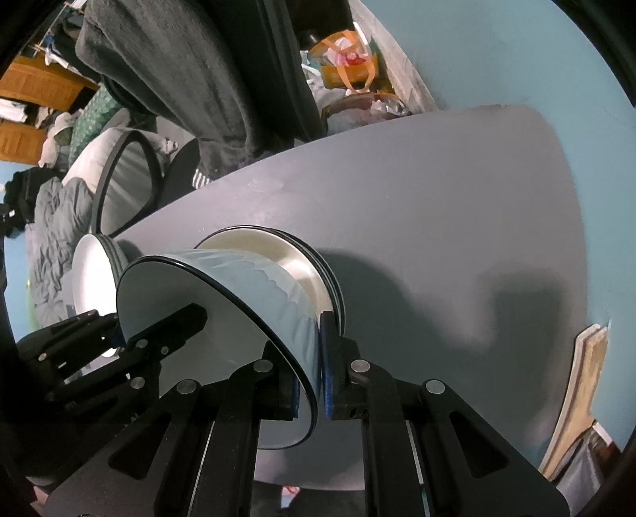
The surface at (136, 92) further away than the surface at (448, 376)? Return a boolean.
True
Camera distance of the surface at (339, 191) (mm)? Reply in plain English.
The surface at (339, 191) lies at roughly 180 millimetres from the camera.
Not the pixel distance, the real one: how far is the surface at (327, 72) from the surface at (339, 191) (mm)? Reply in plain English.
distance from the surface at (327, 72) to the surface at (339, 191) is roughly 637 millimetres
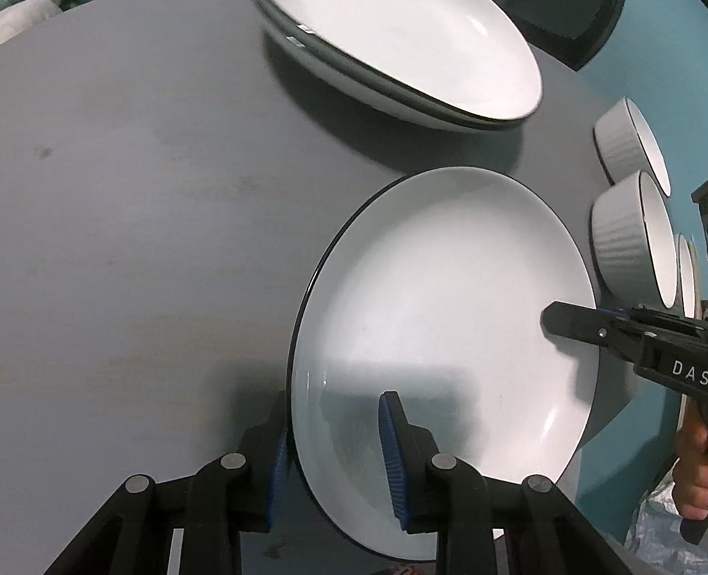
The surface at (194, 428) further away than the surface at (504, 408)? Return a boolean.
False
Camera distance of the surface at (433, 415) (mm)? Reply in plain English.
The surface at (433, 415) lies at roughly 120 millimetres from the camera.
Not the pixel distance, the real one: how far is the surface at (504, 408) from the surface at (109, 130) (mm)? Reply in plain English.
distance from the surface at (504, 408) to the surface at (109, 130) is roughly 217 millimetres
